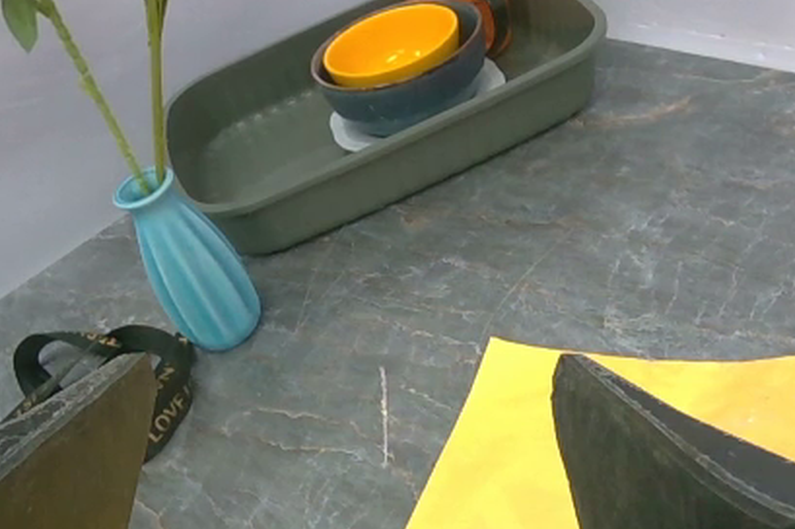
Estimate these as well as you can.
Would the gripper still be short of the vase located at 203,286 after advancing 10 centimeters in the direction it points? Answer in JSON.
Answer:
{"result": true}
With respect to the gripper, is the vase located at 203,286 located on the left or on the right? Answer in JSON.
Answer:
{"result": "left"}
